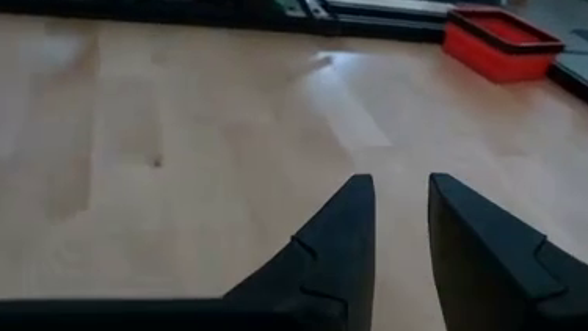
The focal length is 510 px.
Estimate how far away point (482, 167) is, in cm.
41.2
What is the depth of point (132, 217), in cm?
27.7
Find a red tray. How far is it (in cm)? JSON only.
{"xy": [496, 43], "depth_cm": 57.2}
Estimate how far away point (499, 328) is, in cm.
6.6
